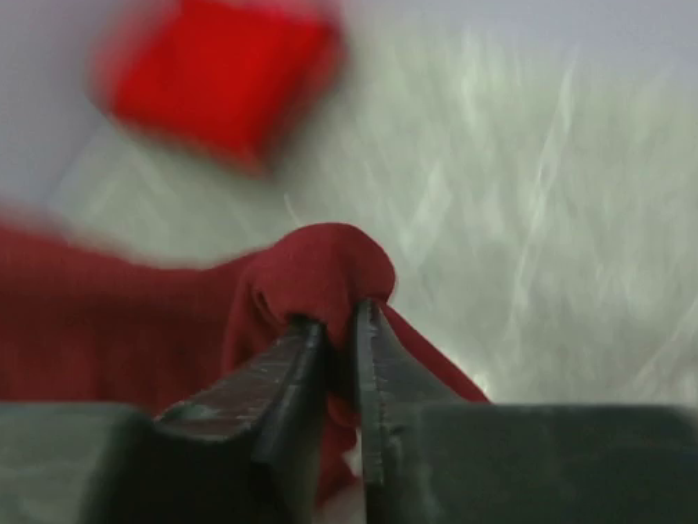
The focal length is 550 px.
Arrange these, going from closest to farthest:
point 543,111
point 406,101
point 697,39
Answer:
point 697,39 → point 543,111 → point 406,101

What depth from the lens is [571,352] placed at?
48.5 cm

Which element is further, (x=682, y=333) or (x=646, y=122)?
(x=646, y=122)

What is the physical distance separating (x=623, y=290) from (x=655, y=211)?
8.8cm

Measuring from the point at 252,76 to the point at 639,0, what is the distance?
0.409m

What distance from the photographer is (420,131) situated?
64.6cm

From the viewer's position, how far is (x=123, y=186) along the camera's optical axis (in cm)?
77.6

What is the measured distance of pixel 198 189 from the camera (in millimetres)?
725

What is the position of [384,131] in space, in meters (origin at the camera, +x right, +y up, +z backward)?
(0.044, 0.161, -0.664)

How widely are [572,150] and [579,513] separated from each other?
1.966 feet

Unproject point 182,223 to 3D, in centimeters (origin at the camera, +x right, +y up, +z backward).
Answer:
(-21.6, 4.9, -70.7)

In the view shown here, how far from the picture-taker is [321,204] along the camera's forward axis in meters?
0.647

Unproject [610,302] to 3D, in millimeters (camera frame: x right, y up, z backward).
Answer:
(239, -37, -491)

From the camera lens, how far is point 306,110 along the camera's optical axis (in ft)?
2.365

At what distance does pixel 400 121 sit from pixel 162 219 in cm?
33.6

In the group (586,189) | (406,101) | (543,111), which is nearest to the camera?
(586,189)

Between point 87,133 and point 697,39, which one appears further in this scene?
point 87,133

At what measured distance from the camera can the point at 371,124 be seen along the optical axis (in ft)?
2.213

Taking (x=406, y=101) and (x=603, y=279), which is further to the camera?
(x=406, y=101)

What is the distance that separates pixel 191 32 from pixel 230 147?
0.205 m

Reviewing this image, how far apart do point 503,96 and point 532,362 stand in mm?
316

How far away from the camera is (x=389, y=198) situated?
61.9 centimetres

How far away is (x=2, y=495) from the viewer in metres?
0.032
